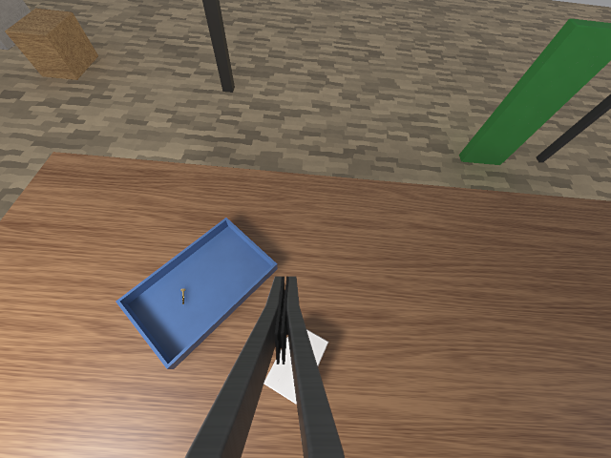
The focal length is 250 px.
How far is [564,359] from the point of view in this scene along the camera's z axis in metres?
0.410

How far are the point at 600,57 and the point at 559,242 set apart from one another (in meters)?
1.277

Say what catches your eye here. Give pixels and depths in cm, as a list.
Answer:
- tray [205, 291]: 42.0 cm

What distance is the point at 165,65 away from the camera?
201.4cm

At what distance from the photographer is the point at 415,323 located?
42.1 cm

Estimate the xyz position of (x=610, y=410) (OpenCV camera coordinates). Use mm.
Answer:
(463, 276, 378)

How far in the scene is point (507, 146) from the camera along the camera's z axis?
1571 millimetres

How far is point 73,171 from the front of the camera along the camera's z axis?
1.722 ft

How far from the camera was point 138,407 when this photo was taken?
34.1 centimetres

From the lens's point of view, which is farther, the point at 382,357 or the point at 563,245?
the point at 563,245

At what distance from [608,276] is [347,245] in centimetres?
51.9

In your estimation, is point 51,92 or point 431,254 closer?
point 431,254

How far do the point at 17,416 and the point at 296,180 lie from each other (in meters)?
0.552

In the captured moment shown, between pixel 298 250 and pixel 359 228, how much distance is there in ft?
0.440

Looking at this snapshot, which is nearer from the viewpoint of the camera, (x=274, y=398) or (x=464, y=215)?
(x=274, y=398)

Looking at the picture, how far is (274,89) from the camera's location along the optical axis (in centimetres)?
196.0

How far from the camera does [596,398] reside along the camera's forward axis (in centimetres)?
38.5

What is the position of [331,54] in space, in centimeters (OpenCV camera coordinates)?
(23.9, -158.9, 227.3)
